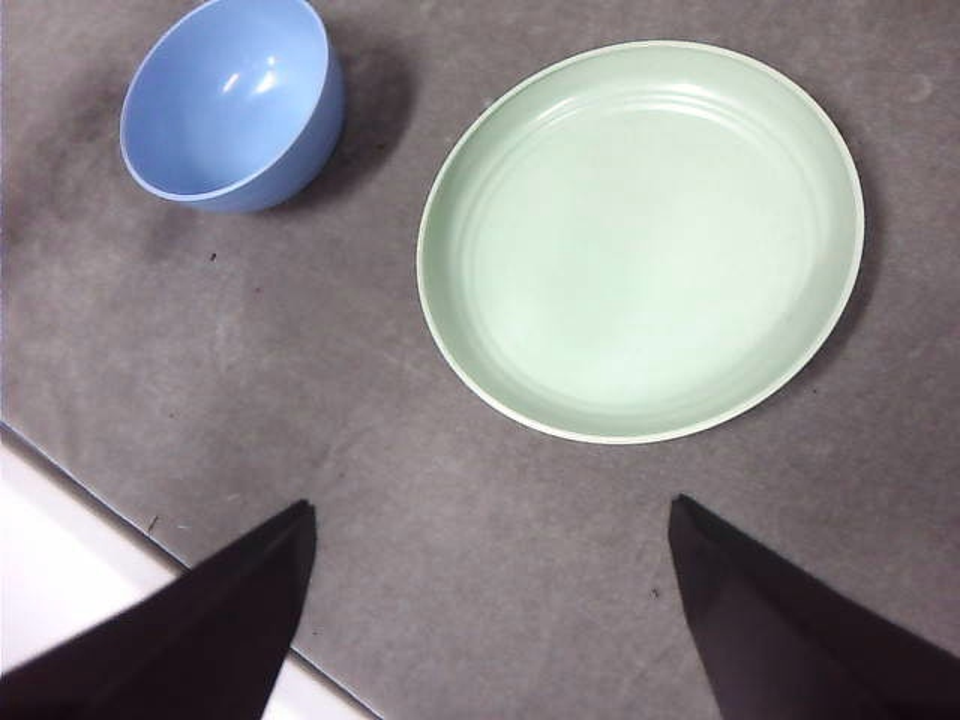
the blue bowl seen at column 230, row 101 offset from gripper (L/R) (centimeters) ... 17 left
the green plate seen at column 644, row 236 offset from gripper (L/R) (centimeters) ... 7 right
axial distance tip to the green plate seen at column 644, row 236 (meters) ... 0.23
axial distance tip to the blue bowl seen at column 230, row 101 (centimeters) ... 36
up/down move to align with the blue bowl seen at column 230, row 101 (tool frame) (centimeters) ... 7 up
